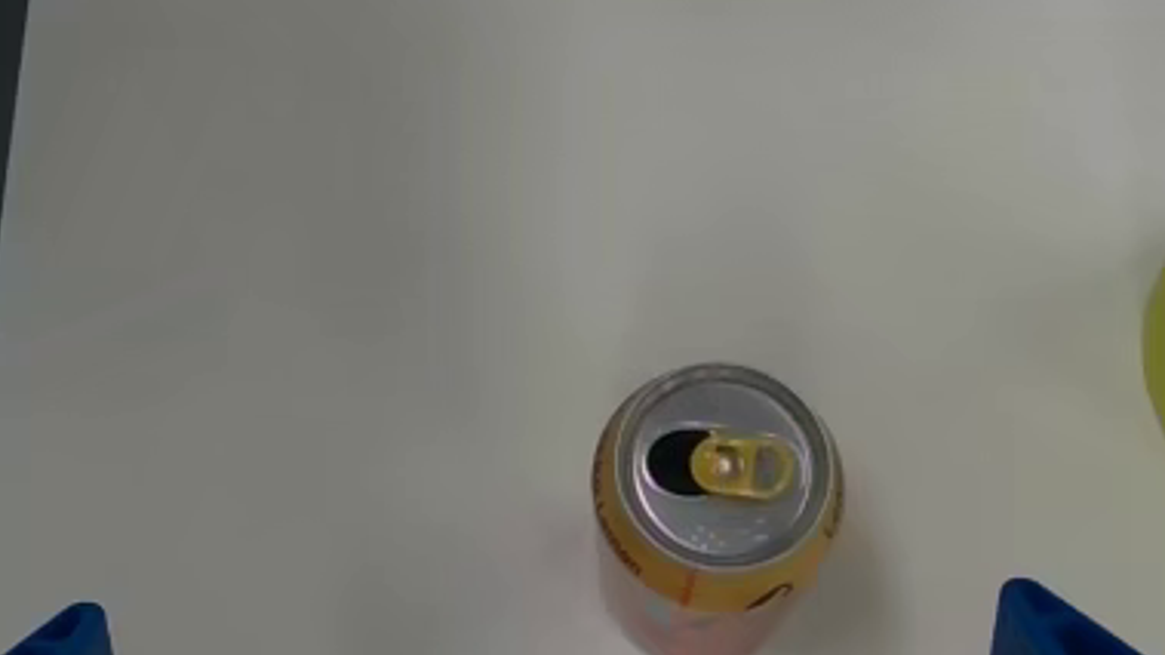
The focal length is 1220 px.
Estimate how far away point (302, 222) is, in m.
0.47
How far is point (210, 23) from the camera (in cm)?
51.9
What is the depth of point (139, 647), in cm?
39.8
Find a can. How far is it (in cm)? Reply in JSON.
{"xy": [708, 508], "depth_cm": 30.0}
